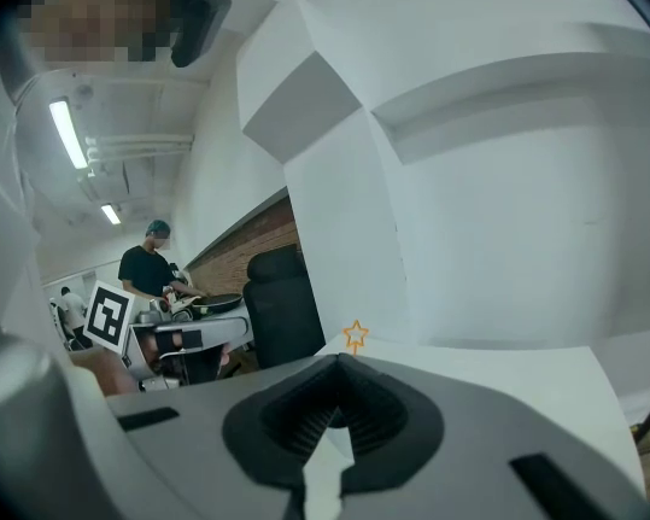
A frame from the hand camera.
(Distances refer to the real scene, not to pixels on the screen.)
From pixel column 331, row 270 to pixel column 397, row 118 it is 56 cm.
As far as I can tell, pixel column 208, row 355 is 20 cm from the camera.
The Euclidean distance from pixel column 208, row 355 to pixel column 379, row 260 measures 45 cm.
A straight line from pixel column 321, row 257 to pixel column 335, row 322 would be 26 cm long.
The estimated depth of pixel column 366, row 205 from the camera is 50 cm.
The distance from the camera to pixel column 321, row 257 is 66 cm.
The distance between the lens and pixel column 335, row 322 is 68 cm.
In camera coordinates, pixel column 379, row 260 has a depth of 50 cm.
